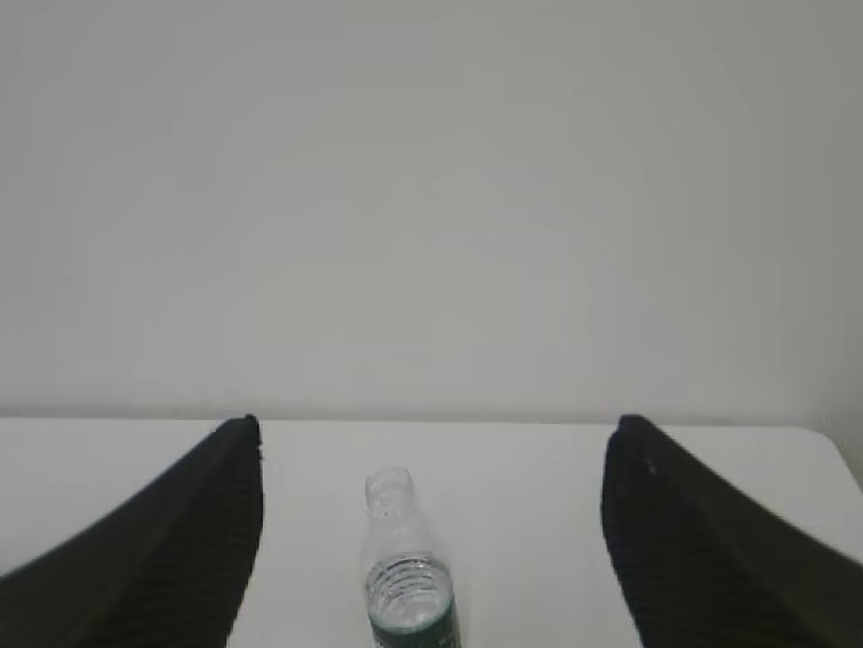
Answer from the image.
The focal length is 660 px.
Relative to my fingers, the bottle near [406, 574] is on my left.
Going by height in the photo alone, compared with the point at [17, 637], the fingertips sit higher.
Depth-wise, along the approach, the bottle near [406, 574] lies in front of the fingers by 20.8 cm.
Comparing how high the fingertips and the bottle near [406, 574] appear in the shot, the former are higher.
